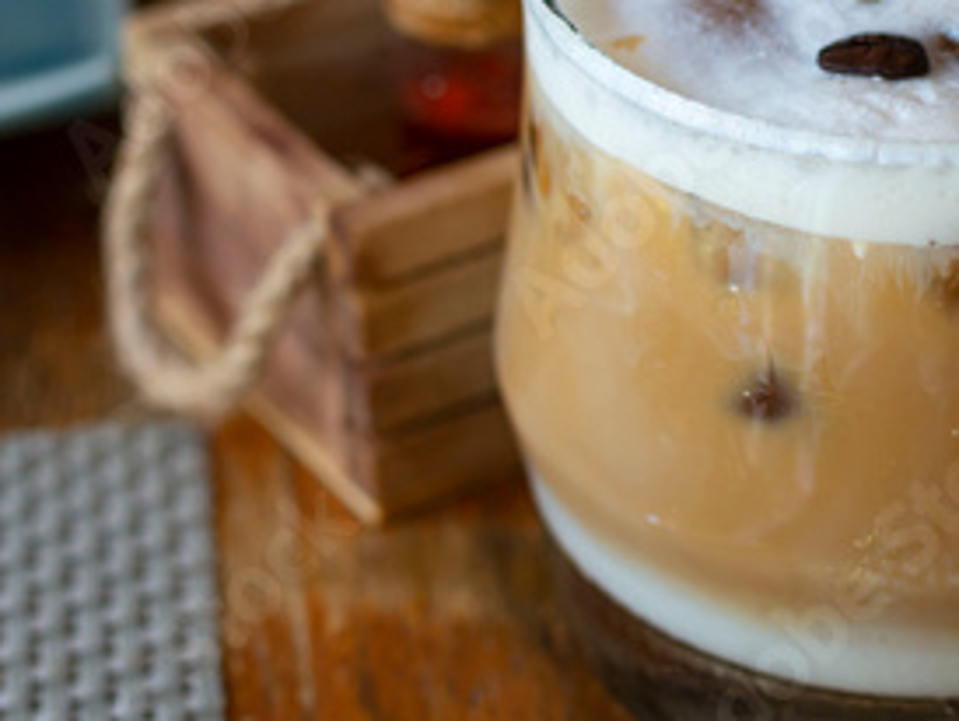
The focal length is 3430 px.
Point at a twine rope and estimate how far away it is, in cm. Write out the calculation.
Position in the image: (134, 285)
Opposite edges: (127, 103), (229, 411)
Size in pixels = √((229 - 127)² + (411 - 103)²) = 324 px
True size ≈ 4.1 cm
Distance from the camera = focal length · true size / size in pixels = 3430 · 4.1 / 324 = 43.4 cm
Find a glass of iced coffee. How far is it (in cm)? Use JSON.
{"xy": [918, 243], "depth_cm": 34.8}
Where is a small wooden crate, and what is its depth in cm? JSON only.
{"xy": [386, 232], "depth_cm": 41.3}
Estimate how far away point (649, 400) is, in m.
0.369
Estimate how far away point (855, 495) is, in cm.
36.2
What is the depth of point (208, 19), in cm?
45.3
